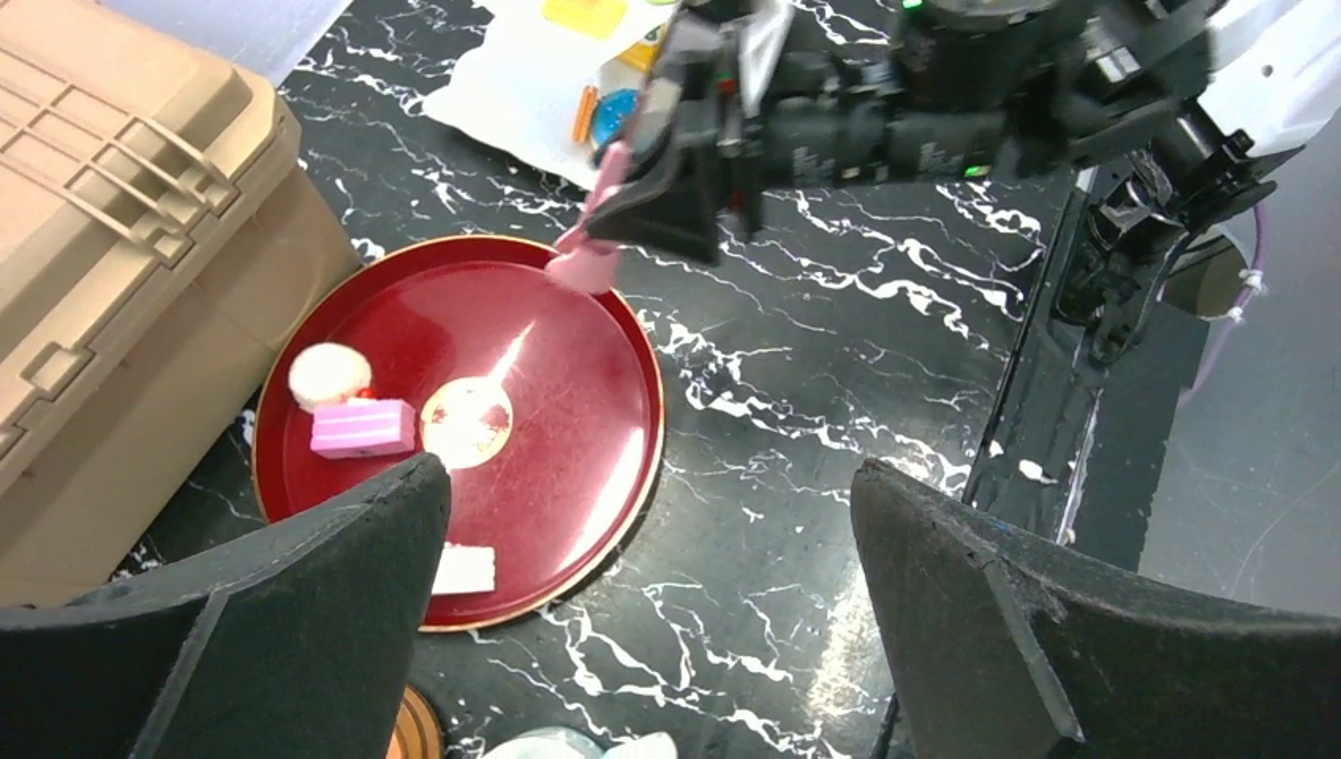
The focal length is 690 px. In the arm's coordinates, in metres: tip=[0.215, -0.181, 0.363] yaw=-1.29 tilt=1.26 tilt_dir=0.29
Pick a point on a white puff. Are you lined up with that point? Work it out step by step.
White puff: pixel (332, 370)
Going straight down, the gripper lands at: (654, 599)
Error right in the image ≈ -0.241 m
Error up in the image ≈ 0.158 m
Image right, in the arm's axes = (cos(yaw), sin(yaw)) = (cos(-1.29), sin(-1.29)) = (0.277, -0.961)
Image up, in the arm's axes = (-sin(yaw), cos(yaw)) = (0.961, 0.277)
Move = error right × image right + error up × image up = -0.241 × (0.277, -0.961) + 0.158 × (0.961, 0.277) = (0.085, 0.275) m
Target = tip + move = (0.215, -0.181) + (0.085, 0.275) = (0.300, 0.094) m
Distance to move = √(0.085² + 0.275²) = 0.288 m
Lined up (within 0.02 m)? 0.288 ≥ 0.02, so no
